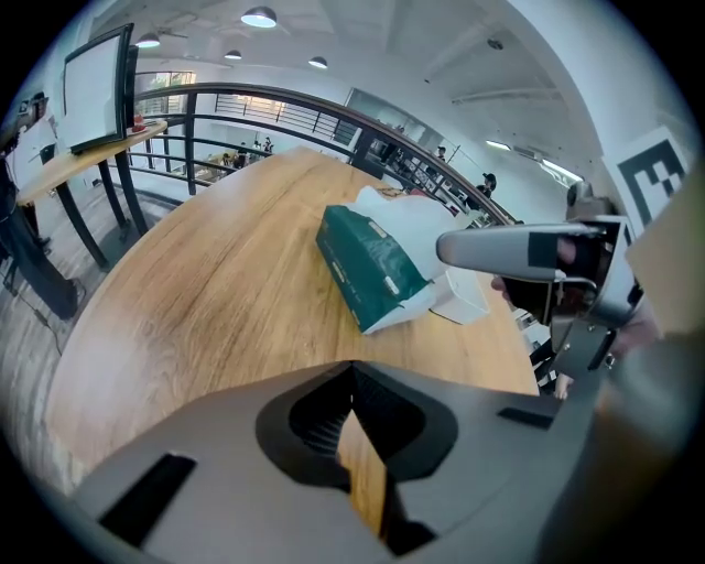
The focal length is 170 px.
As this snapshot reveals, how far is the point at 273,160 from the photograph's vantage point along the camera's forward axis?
39.9 centimetres

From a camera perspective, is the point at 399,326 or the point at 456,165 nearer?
the point at 399,326

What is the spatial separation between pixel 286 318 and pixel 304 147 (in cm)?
77.8

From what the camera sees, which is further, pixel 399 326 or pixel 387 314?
pixel 399 326

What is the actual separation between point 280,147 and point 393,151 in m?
3.161

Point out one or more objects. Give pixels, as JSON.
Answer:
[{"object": "monitor", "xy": [94, 78]}]

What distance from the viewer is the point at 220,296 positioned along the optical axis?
5.96 inches

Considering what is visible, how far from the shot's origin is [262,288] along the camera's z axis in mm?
180

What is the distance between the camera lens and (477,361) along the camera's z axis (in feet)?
0.853

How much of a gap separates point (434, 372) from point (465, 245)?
19.7 centimetres

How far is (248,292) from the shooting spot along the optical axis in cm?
16.9

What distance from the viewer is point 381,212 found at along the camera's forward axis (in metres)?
0.169

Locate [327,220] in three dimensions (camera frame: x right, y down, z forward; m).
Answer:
(-0.032, -0.080, 0.208)

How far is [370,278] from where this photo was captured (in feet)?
0.559

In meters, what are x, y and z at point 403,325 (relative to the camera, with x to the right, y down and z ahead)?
(0.076, 0.065, 0.237)

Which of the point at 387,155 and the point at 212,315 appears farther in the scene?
the point at 387,155

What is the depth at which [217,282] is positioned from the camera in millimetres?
157

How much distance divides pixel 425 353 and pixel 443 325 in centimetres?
8.2
